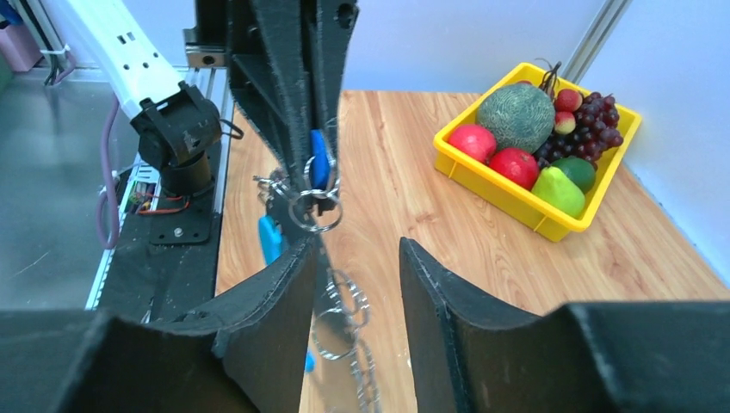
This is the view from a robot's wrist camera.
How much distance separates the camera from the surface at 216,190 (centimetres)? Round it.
52 centimetres.
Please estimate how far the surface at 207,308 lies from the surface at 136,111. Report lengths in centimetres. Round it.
39 centimetres.
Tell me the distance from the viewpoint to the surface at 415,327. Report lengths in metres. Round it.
0.11 metres.
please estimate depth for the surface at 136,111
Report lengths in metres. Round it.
0.39 metres.
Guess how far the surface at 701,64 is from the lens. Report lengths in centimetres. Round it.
58 centimetres.
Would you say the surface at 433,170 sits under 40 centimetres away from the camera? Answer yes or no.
No.
